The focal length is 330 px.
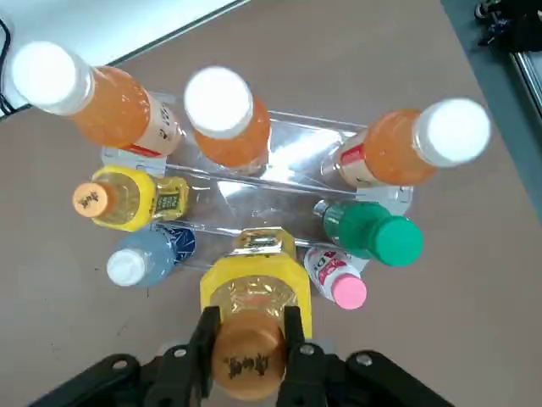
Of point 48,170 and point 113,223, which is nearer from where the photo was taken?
point 113,223

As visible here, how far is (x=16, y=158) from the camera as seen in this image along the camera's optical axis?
56.7 centimetres

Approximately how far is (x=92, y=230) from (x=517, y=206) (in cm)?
75.8

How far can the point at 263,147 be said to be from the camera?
10.49 inches

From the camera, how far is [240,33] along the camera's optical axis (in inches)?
22.14

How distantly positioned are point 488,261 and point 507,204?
108 mm

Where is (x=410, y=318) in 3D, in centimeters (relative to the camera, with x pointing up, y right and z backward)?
(-20.5, 25.0, -59.0)

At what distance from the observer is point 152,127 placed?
0.289m

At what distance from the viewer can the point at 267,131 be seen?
0.261 metres

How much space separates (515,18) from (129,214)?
162.4cm

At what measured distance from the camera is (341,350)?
0.590 metres

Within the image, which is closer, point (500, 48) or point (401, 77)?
point (401, 77)

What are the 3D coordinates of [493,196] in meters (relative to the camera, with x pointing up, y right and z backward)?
(0.016, 0.396, -0.583)

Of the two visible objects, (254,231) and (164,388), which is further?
(254,231)

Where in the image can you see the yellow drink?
(252, 310)

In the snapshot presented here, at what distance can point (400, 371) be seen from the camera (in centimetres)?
9.6

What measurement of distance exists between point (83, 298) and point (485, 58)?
1.639m

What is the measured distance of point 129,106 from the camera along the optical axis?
0.836ft
